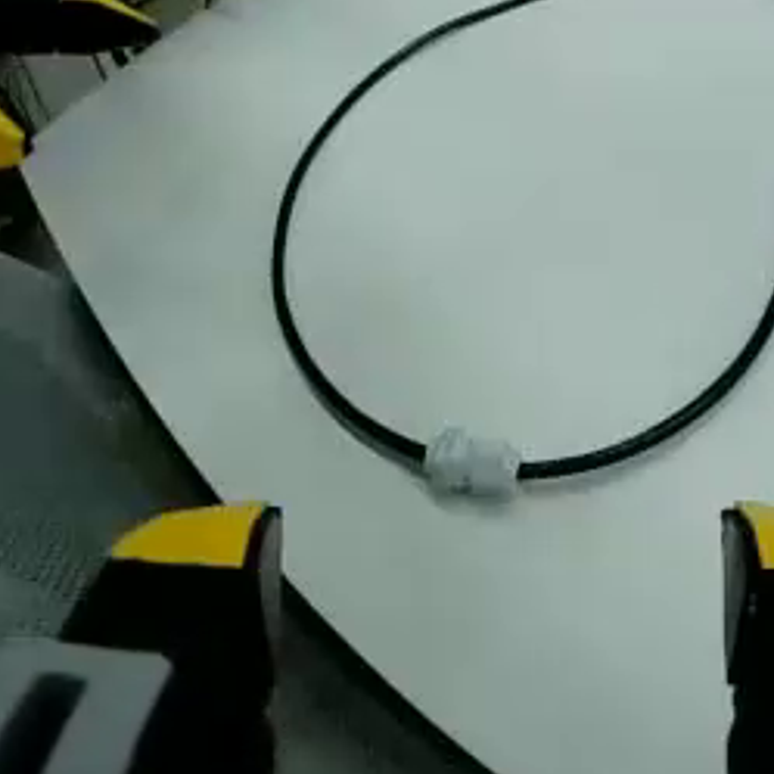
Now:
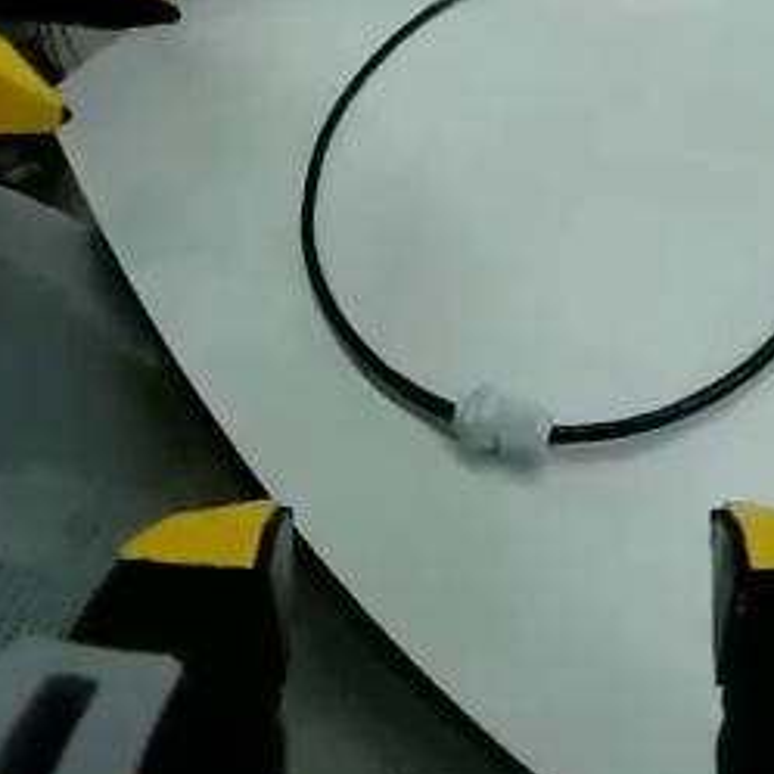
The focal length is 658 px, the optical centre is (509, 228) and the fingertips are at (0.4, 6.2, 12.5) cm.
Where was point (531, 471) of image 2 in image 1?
[502, 507]
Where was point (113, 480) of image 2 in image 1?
[92, 533]
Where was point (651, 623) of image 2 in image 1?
[634, 646]
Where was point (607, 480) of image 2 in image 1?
[576, 513]
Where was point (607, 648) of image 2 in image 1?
[589, 672]
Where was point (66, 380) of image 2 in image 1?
[45, 435]
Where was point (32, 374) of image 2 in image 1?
[13, 427]
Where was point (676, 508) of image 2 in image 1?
[646, 535]
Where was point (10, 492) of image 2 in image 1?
out of view
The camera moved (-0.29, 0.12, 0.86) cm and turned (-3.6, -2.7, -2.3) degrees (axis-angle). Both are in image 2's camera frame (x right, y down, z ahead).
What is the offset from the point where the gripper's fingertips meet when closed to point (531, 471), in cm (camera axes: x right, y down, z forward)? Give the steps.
Same point in image 1: (502, 507)
Lens distortion: too large to triangulate
Depth ≈ 21.3 cm
Right of the camera ≈ 0.8 cm
Down from the camera ≈ 8.3 cm
Offset = (right, down, depth) − fingertips = (0.8, 8.3, 21.3) − (0.4, 6.2, 12.5) = (0.4, 2.1, 8.8) cm
Between the fingers? no
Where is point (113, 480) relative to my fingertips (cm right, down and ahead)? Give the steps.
Same point in image 1: (92, 533)
Lens distortion: too large to triangulate
Depth ≈ 21.3 cm
Right of the camera ≈ -15.8 cm
Down from the camera ≈ 10.0 cm
Offset = (right, down, depth) − fingertips = (-15.8, 10.0, 21.3) − (0.4, 6.2, 12.5) = (-16.2, 3.8, 8.8) cm
Between the fingers? no
